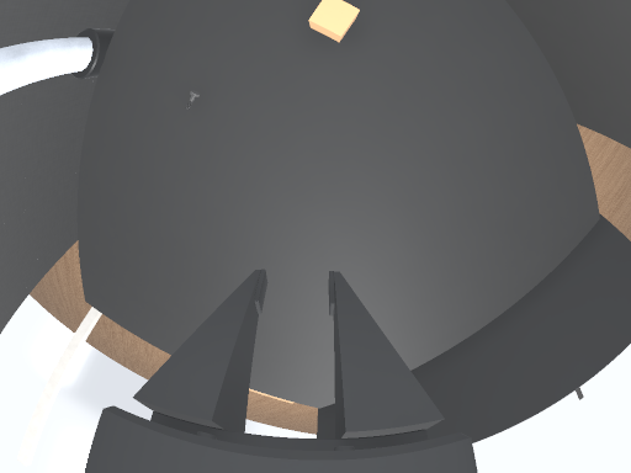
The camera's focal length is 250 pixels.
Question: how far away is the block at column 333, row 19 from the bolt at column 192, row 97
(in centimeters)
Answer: approximately 20.4 centimeters

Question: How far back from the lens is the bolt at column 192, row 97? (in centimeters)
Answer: approximately 27.3 centimeters

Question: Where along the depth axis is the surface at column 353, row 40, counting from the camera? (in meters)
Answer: approximately 0.239 meters

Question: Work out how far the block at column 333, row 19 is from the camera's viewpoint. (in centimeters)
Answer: approximately 19.7 centimeters

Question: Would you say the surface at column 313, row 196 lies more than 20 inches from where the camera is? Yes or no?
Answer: no

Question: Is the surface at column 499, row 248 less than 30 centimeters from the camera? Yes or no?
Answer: no

